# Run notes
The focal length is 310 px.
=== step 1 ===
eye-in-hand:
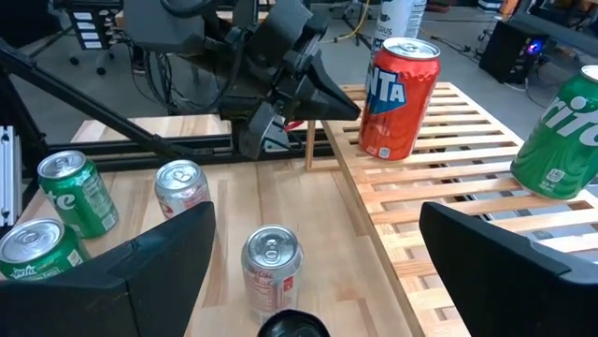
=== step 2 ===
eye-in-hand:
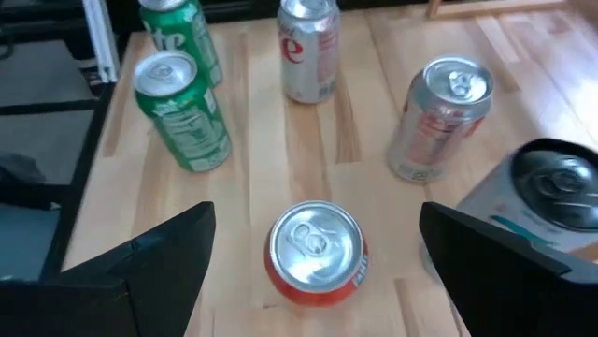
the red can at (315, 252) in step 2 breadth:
6.0 cm.
